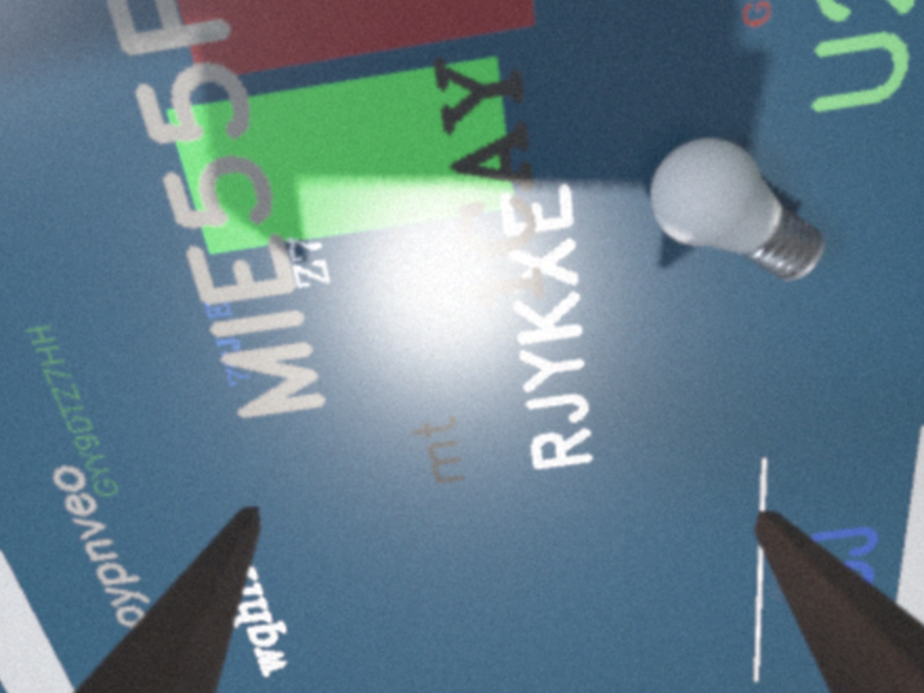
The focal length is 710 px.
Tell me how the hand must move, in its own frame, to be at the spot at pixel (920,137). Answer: Right by 10.2cm / up by 5.3cm / forward by 7.2cm.
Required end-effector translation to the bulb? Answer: Right by 5.0cm / up by 4.2cm / forward by 4.9cm.
